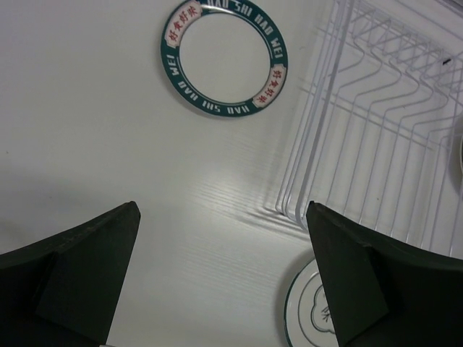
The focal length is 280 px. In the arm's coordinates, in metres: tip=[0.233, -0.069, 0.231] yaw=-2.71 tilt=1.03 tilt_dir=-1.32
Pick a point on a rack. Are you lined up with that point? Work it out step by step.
Rack: at (377, 152)
Where the gripper would land if it went straight down: (176, 211)
Error right in the image ≈ 0.317 m
Error up in the image ≈ 0.094 m
Image right, in the arm's axes = (cos(yaw), sin(yaw)) = (cos(-2.71), sin(-2.71)) = (-0.908, -0.418)
Image up, in the arm's axes = (-sin(yaw), cos(yaw)) = (0.418, -0.908)
Move = error right · image right + error up · image up = 0.317 · (-0.908, -0.418) + 0.094 · (0.418, -0.908) = (-0.249, -0.218) m
Target = tip + move = (0.233, -0.069) + (-0.249, -0.218) = (-0.016, -0.287) m
Distance to move = √((-0.249)² + (-0.218)²) = 0.331 m
Lined up (within 0.02 m)? 0.331 ≥ 0.02, so no
